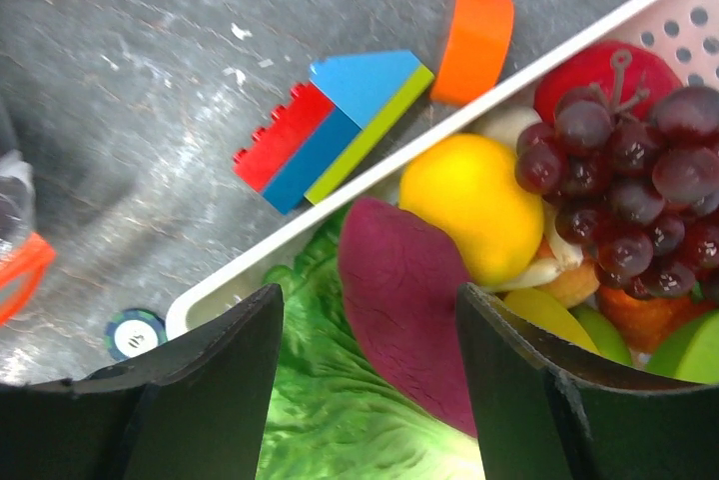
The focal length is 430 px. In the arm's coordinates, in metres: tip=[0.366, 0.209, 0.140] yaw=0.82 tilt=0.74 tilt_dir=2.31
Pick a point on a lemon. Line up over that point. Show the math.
Lemon: pixel (461, 192)
Going straight down, the gripper lands at: (368, 288)
Gap right in the image ≈ 0.042 m
Gap up in the image ≈ 0.033 m
Image right, in the arm's axes = (cos(yaw), sin(yaw)) = (cos(0.82), sin(0.82)) = (0.682, 0.731)
Image up, in the arm's axes = (-sin(yaw), cos(yaw)) = (-0.731, 0.682)
Move = gap right · image right + gap up · image up = 0.042 · (0.682, 0.731) + 0.033 · (-0.731, 0.682) = (0.005, 0.053) m
Target = tip + move = (0.366, 0.209) + (0.005, 0.053) = (0.371, 0.262) m
Length of the move = √(0.005² + 0.053²) = 0.053 m
Lined up before moving (within 0.02 m)? 0.053 ≥ 0.02, so no
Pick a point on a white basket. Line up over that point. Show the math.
White basket: pixel (706, 35)
Going straight down, the gripper lands at: (368, 288)
Gap right in the image ≈ 0.161 m
Gap up in the image ≈ 0.104 m
Image right, in the arm's axes = (cos(yaw), sin(yaw)) = (cos(0.82), sin(0.82)) = (0.682, 0.731)
Image up, in the arm's axes = (-sin(yaw), cos(yaw)) = (-0.731, 0.682)
Move = gap right · image right + gap up · image up = 0.161 · (0.682, 0.731) + 0.104 · (-0.731, 0.682) = (0.034, 0.189) m
Target = tip + move = (0.366, 0.209) + (0.034, 0.189) = (0.400, 0.398) m
Length of the move = √(0.034² + 0.189²) = 0.192 m
Lined up before moving (within 0.02 m)? 0.192 ≥ 0.02, so no
